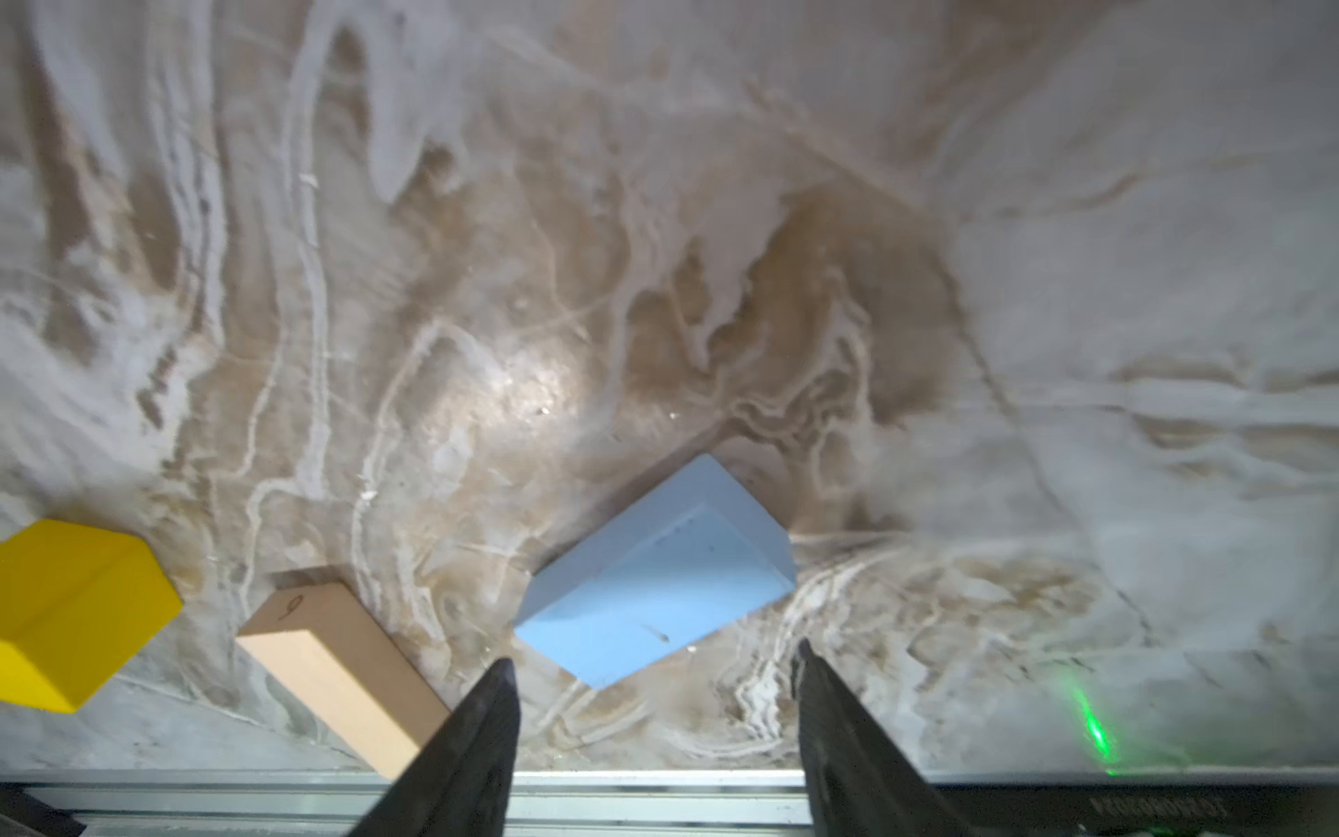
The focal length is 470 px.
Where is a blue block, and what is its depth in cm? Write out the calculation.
Location: (685, 562)
Edge pixels: (607, 523), (694, 641)
Size in the image = √((694 - 607)² + (641 - 523)²) = 147 px
Physical size ≈ 3.1 cm
Depth = focal length · physical size / size in the image = 470 · 3.1 / 147 = 9.9 cm
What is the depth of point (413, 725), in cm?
14.5
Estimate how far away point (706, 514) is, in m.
0.085
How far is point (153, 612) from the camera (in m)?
0.134
